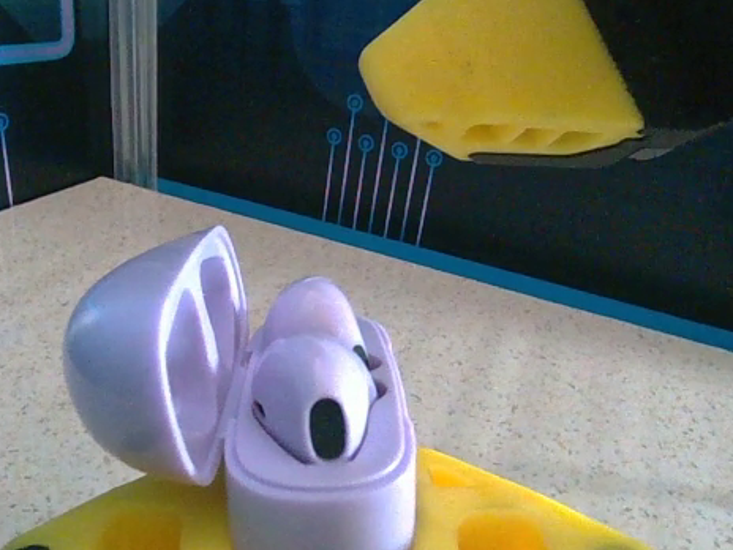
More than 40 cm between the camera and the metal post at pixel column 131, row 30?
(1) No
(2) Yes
2
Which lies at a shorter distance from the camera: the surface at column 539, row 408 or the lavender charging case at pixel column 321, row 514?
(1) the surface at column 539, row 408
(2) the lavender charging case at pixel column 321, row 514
2
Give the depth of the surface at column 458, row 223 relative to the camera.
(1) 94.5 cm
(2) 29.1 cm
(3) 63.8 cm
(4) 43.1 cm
3
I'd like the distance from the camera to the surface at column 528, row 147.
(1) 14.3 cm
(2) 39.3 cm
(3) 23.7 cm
1
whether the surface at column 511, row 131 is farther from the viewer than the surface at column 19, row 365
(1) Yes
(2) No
2
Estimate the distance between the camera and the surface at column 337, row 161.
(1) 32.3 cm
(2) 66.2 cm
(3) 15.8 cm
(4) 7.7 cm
2
